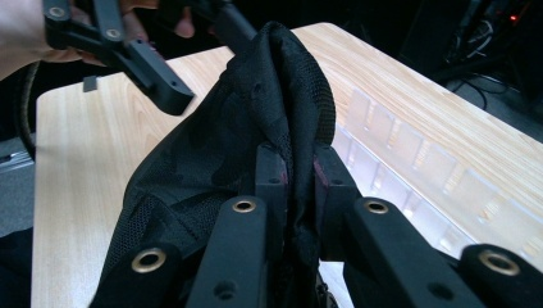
far object the black garment at <256, 128> vs the spot at <127, 84>: The spot at <127, 84>.
the spot at <263, 180>-the spot at <416, 44> closer to camera: The spot at <263, 180>.
nearer to lens (the spot at <71, 261> / the spot at <236, 229>): The spot at <236, 229>.
